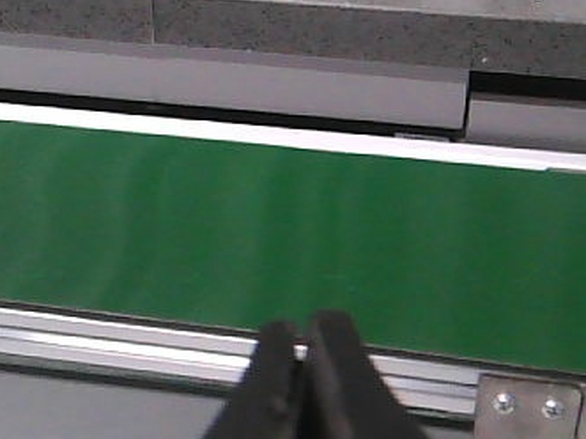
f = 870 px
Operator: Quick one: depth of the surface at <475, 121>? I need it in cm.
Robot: 61.7 centimeters
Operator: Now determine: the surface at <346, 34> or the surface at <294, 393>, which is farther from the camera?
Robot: The surface at <346, 34>
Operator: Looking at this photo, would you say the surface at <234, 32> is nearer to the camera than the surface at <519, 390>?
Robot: Nope
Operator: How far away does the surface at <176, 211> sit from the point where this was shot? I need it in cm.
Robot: 38.7 centimeters
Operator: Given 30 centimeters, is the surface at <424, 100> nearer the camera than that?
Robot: Nope
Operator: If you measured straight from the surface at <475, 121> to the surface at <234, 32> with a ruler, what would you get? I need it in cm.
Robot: 18.2 centimeters
